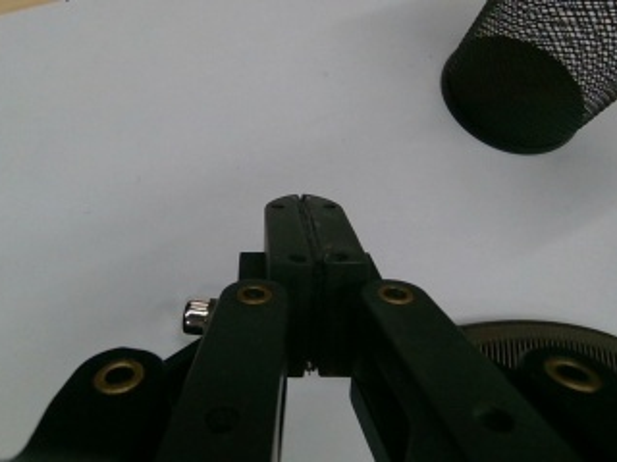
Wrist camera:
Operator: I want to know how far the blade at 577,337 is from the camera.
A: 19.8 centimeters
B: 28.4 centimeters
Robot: A
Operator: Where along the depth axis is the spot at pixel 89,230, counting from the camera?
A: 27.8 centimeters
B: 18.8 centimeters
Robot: B
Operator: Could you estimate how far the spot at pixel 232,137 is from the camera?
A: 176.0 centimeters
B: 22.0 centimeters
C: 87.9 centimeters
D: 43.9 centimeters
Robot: B
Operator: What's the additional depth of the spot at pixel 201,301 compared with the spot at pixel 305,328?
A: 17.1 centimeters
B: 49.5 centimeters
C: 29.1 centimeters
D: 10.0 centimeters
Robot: D
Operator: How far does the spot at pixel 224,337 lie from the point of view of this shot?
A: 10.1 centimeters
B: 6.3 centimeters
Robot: B
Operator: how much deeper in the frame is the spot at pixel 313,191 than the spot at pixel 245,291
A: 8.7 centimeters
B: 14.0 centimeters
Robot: B
